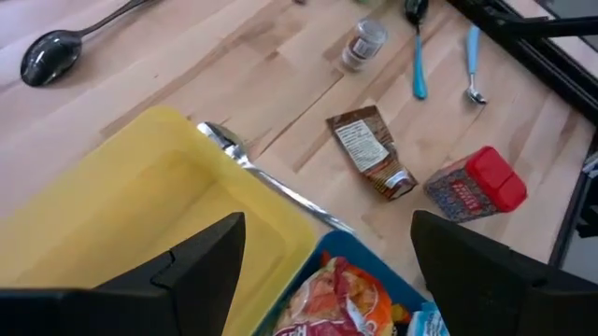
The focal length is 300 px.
How far is the yellow tray near (141, 215) in front of your fingers, counting only the gripper's forward direction? Answer: 16.0cm.
how much do we shift the wrist sideways to center the fingers on the brown food packet near (371, 151) Answer: That's 7.2cm right.
Determine the left-right offset of the yellow tray near (141, 215) from the fingertips. Answer: Something like 16.4cm left.
From the tips of the fingers, how far forward along the approach axis is the red spice tin near (476, 185)? Answer: Approximately 19.2cm.
What is the depth gap between the gripper fingertips and the brown food packet near (371, 151), along the approach direction only? Answer: About 25.2cm along the axis.
